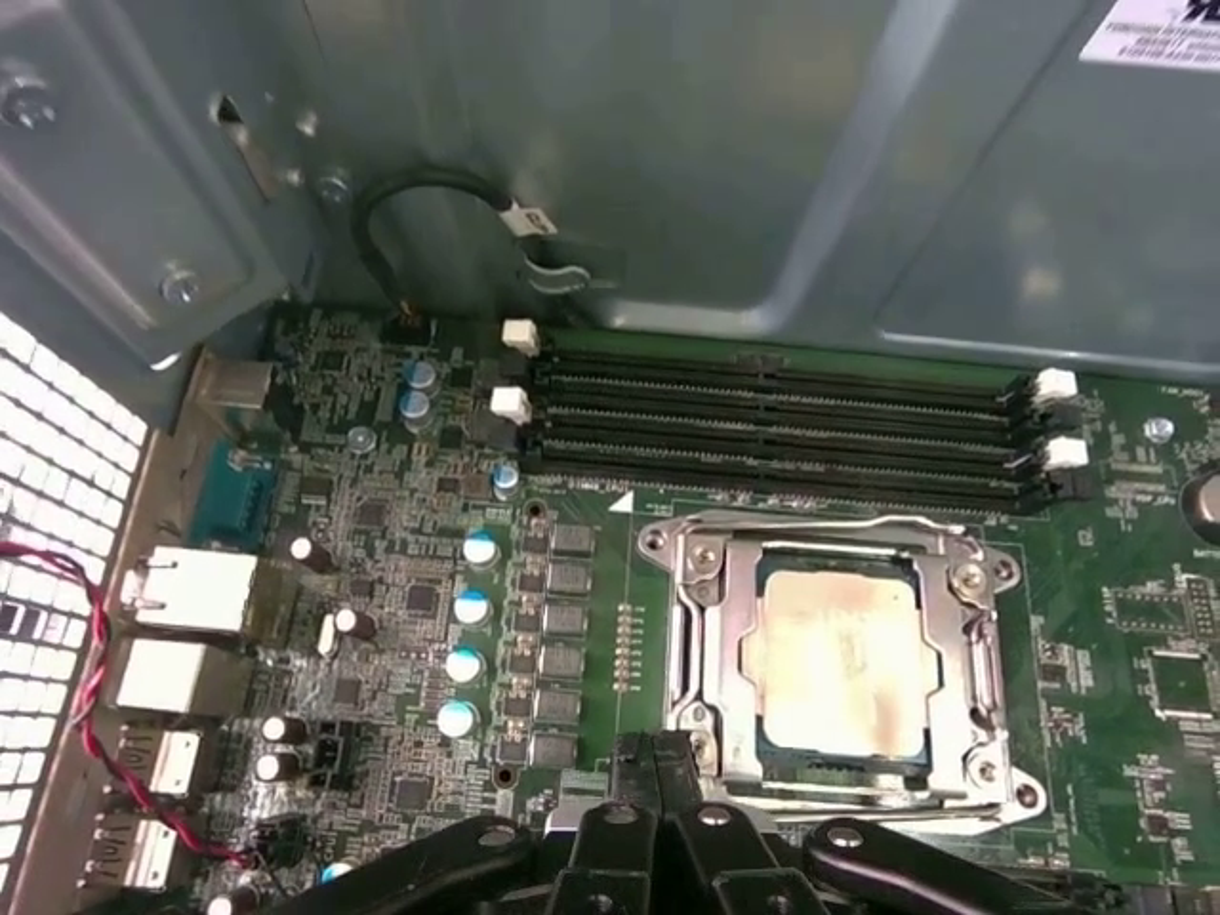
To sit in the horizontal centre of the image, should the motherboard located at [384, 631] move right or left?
right
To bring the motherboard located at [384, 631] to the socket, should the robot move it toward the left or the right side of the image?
right
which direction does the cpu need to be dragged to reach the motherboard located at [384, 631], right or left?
left
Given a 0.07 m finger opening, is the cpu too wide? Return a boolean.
false
